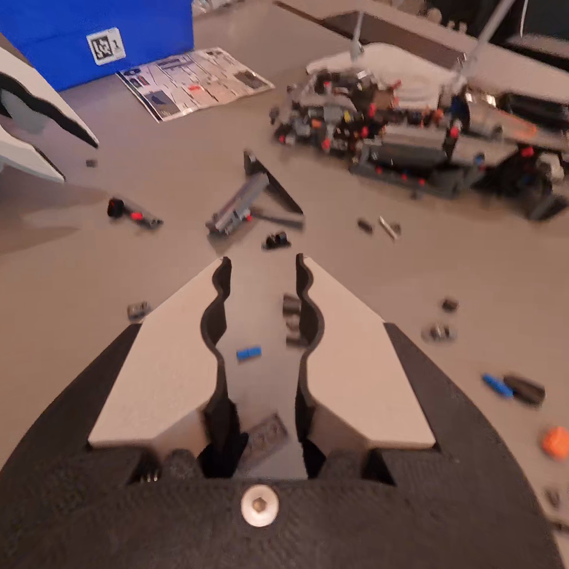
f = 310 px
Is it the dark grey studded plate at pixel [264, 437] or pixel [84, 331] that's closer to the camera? The dark grey studded plate at pixel [264, 437] is closer.
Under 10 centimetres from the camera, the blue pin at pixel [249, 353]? No.
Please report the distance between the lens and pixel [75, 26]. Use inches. About 13.4 inches.
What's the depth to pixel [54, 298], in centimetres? 21.1 centimetres.
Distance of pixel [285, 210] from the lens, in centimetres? Its depth is about 28.1 centimetres.
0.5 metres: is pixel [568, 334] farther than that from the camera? No.
